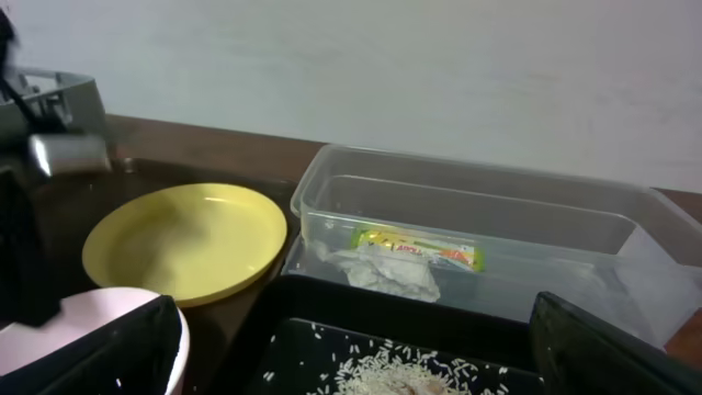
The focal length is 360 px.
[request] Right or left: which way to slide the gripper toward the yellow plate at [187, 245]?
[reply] Going by the photo, left.
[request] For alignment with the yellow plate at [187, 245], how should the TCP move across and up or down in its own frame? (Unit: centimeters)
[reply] Move 16.5 cm left and 12.4 cm down.
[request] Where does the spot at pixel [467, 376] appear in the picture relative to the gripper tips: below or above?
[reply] The spot at pixel [467, 376] appears below the gripper tips in the picture.
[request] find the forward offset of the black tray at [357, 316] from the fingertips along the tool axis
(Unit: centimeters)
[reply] Close to 14.7 cm.
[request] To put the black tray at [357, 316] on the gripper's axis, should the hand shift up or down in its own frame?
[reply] It's down in the gripper's frame.
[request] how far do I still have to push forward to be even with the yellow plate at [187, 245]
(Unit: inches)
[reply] 9.2 in from the fingertips.
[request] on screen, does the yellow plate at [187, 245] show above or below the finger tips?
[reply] In the picture, the yellow plate at [187, 245] is above the finger tips.
